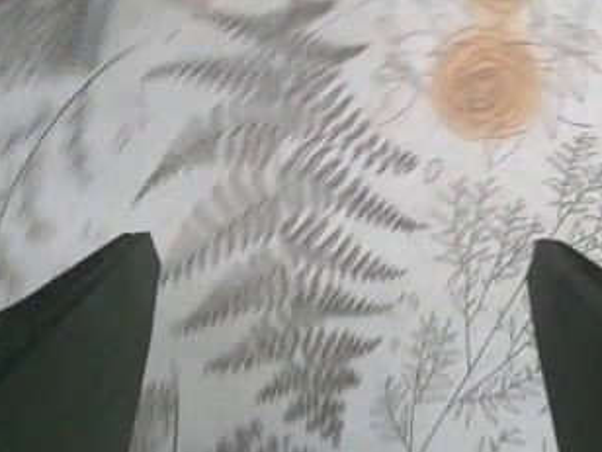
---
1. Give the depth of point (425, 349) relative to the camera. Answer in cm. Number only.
30.1
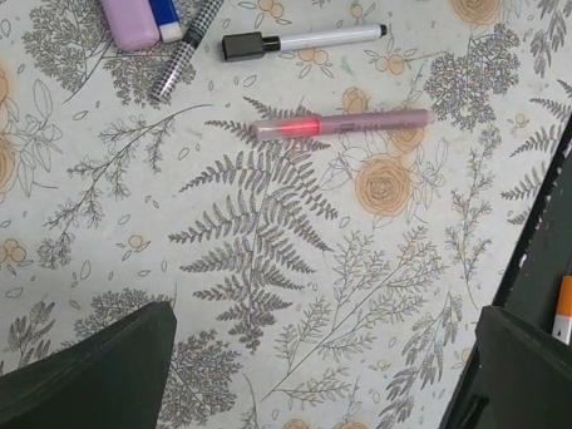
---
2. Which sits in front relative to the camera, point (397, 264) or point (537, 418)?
point (537, 418)
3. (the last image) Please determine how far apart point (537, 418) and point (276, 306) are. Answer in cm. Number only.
25.0
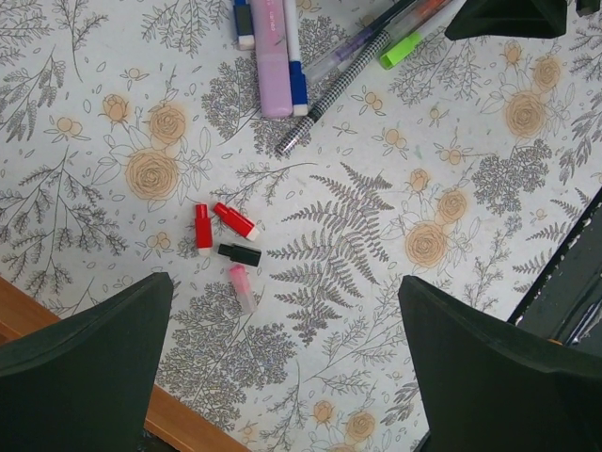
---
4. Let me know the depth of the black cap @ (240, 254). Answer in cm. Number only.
31.8
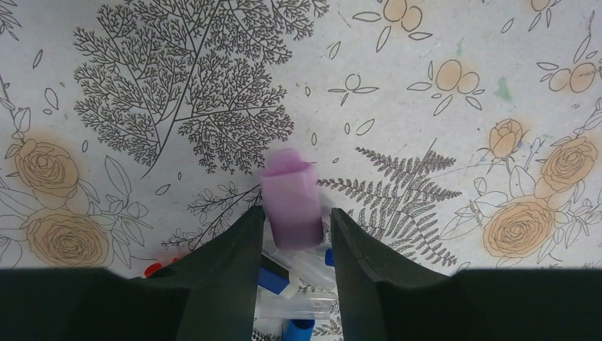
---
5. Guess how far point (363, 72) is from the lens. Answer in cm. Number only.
12.7
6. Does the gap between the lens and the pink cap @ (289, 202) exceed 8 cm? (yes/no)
yes
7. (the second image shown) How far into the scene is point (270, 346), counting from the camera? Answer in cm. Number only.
34.3
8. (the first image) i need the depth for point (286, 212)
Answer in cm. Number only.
29.7
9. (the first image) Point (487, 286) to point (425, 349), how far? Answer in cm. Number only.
3.1
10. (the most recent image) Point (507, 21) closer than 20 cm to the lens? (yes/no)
yes
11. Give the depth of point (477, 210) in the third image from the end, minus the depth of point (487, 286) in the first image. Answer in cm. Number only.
7.2
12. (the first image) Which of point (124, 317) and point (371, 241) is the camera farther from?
point (371, 241)
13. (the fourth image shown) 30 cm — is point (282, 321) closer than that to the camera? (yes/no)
yes
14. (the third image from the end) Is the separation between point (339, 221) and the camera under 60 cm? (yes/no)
yes
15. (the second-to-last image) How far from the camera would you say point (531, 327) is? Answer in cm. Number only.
38.8
